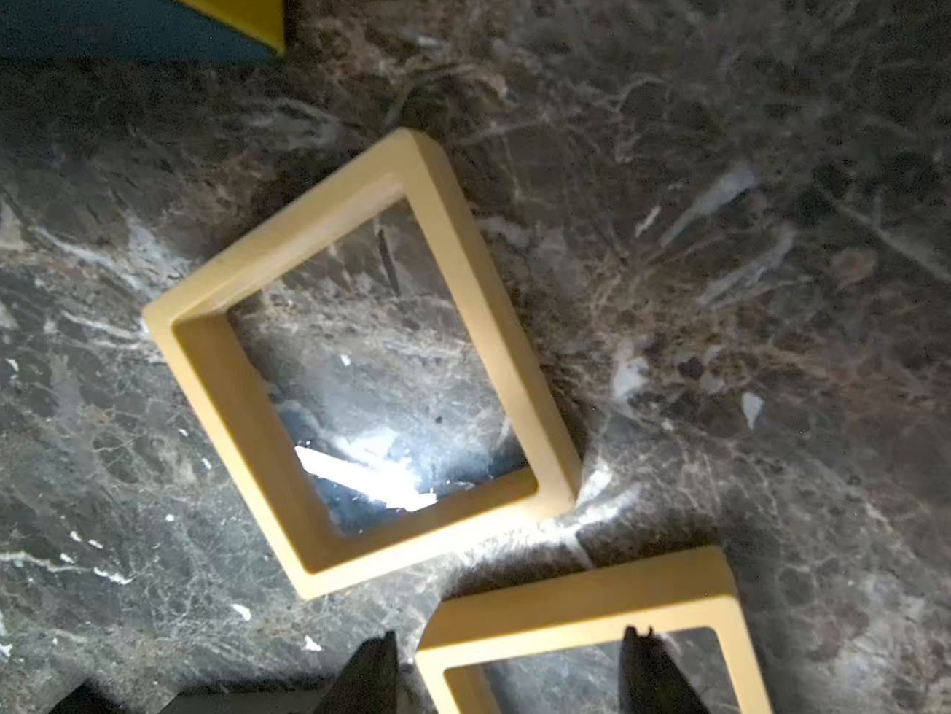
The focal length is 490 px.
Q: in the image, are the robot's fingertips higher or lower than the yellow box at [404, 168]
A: lower
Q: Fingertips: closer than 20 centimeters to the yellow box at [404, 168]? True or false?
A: true
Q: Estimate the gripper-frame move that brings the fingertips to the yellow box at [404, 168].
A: 2.2 centimeters left, 7.8 centimeters up and 5.0 centimeters forward
